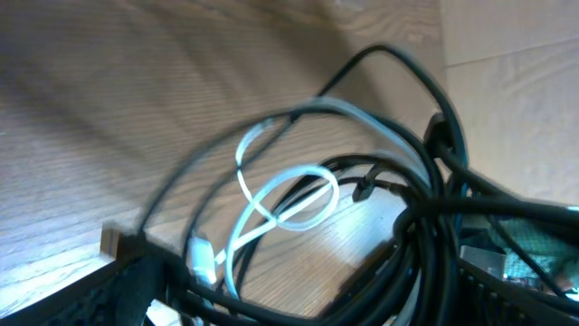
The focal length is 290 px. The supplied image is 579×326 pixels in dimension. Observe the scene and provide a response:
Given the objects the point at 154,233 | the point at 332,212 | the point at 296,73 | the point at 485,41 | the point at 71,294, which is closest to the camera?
the point at 71,294

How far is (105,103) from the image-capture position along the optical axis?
0.715 ft

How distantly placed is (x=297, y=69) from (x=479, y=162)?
726 millimetres

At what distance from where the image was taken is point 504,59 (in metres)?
0.748

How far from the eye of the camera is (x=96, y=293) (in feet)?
0.234

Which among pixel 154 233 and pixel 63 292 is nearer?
pixel 63 292

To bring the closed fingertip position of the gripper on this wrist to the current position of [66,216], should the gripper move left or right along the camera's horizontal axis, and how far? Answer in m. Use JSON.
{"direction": "left", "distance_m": 0.154}

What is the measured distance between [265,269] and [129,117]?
213 millimetres

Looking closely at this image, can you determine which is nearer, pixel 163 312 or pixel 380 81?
pixel 163 312

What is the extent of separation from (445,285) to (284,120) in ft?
0.957

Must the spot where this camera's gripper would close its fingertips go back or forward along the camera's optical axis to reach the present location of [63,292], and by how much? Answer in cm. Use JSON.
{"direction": "back", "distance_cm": 3.0}

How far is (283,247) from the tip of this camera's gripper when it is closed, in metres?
0.270

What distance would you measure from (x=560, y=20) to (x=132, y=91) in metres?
0.898

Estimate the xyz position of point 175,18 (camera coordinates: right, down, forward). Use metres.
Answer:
(-0.103, -0.128, 0.258)

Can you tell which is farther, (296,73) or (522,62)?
(522,62)

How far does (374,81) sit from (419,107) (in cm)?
22.2

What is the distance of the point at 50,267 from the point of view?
0.194 meters

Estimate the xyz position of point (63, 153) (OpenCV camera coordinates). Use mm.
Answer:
(-156, -7, 200)

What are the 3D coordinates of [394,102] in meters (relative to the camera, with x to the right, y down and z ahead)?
(0.207, -0.121, 0.588)

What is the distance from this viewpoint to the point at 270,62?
34.2cm

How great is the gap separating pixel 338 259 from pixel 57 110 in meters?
0.382

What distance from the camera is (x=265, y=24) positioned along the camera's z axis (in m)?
0.337

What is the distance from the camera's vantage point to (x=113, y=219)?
222mm

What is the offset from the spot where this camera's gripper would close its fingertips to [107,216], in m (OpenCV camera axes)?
(-0.137, 0.006, 0.123)

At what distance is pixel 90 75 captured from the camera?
0.211m

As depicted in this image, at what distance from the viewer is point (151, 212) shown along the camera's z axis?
242mm

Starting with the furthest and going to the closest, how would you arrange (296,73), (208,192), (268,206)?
(296,73)
(268,206)
(208,192)
